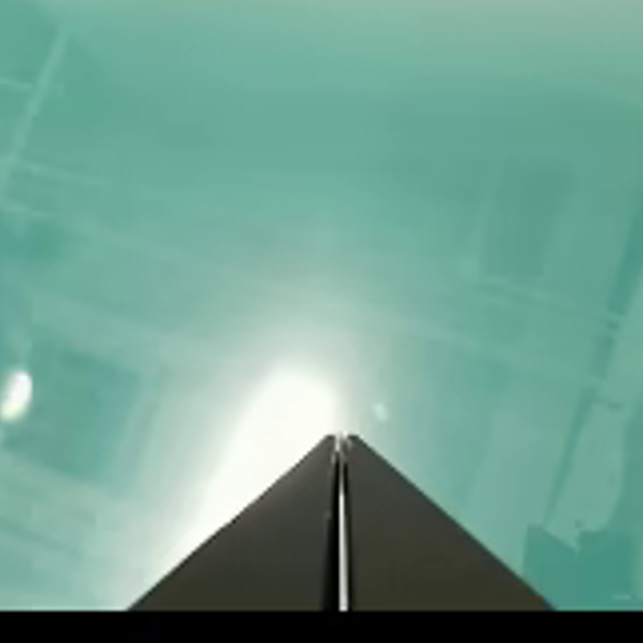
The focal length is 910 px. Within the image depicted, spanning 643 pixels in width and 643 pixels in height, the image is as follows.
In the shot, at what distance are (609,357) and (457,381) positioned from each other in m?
0.06

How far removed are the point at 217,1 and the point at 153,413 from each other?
20.8 centimetres

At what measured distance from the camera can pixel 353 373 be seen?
1.305ft

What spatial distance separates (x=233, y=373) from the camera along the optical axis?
16.09 inches

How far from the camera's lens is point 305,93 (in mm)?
434

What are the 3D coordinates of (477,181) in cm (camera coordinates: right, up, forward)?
(6.8, 6.1, 40.4)

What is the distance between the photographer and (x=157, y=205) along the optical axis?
43.8 cm

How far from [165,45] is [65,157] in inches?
2.98

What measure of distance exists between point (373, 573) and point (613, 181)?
12.12 inches

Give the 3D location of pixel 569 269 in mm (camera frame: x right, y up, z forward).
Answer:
(104, 22, 387)

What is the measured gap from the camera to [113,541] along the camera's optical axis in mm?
405

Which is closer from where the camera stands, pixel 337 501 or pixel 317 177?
pixel 337 501

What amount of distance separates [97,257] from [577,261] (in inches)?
8.65

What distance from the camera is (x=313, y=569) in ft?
0.40

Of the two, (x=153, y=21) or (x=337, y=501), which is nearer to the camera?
(x=337, y=501)

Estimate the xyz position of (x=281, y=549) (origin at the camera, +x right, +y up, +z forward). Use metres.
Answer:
(-0.005, -0.030, 0.118)

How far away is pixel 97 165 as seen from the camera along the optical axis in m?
0.45

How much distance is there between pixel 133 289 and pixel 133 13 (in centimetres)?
14.9

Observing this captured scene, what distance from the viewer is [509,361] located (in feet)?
1.27

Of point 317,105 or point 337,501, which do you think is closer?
point 337,501

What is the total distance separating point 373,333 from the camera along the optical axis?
401 millimetres
